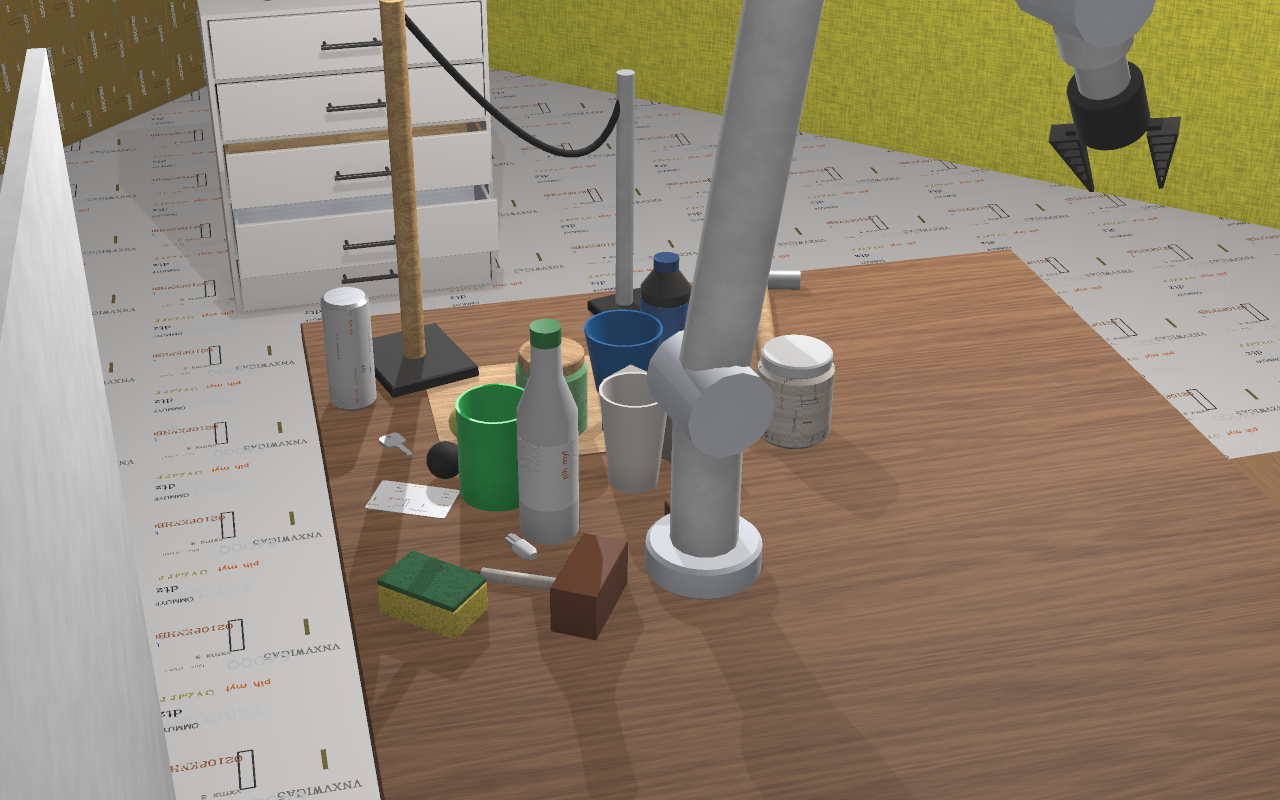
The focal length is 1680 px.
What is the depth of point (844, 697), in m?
1.48
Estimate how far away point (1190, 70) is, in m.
4.22
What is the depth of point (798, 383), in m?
1.79
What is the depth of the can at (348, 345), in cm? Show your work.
Physical span ≈ 14.2 cm
Edge pixels: (343, 287), (354, 410)
Span in the image = √((354 − 343)² + (410 − 287)²) = 123 px
Distance = focal length × physical span / span in the image = 1680 × 14.2 / 123 = 194.0 cm
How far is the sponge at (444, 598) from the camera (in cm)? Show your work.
Physical span ≈ 10.0 cm
Edge pixels: (381, 576), (483, 612)
Span in the image = √((483 − 381)² + (612 − 576)²) = 108 px
Distance = focal length × physical span / span in the image = 1680 × 10.0 / 108 = 155.6 cm
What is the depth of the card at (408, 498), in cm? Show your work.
Physical span ≈ 8.5 cm
Edge pixels: (373, 494), (452, 504)
Span in the image = √((452 − 373)² + (504 − 494)²) = 80 px
Distance = focal length × physical span / span in the image = 1680 × 8.5 / 80 = 178.5 cm
